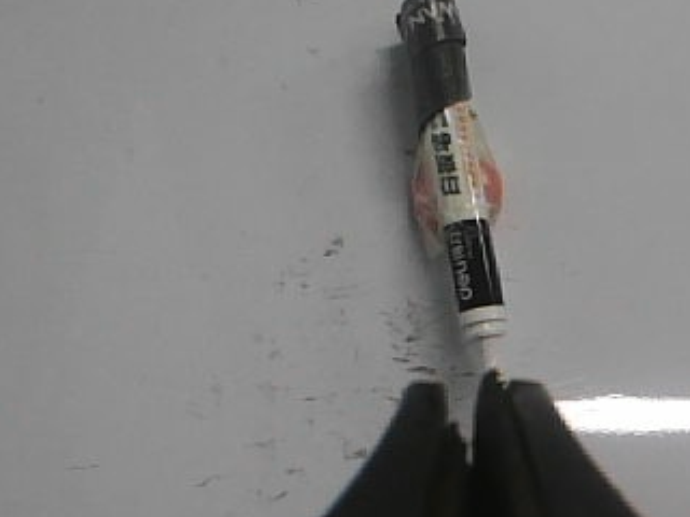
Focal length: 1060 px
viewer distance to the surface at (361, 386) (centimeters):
35
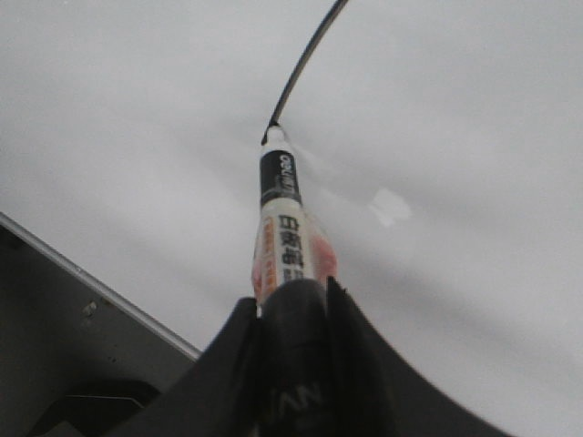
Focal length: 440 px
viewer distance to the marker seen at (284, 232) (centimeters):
14
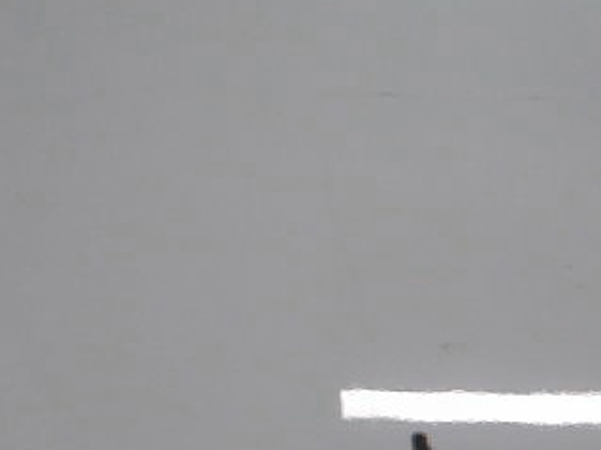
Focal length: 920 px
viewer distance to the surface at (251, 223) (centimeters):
35
